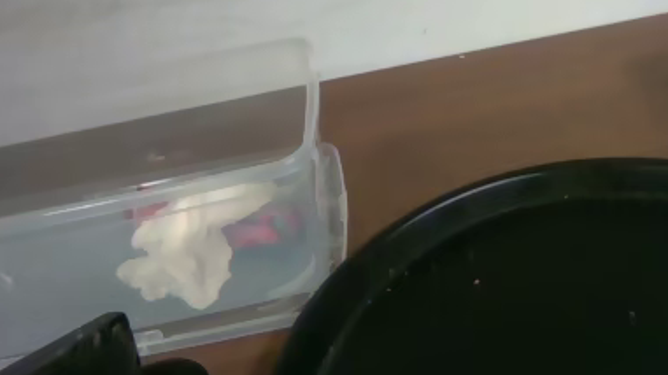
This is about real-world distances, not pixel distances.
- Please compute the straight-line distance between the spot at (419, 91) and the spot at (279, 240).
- Roughly 30 cm.
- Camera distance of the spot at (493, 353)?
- Roughly 29 cm.
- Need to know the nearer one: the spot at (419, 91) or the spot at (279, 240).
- the spot at (279, 240)
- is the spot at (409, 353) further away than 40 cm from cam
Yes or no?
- No.
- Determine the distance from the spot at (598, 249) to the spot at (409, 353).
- Roughly 13 cm.
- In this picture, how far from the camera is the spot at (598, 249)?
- The depth is 33 cm.
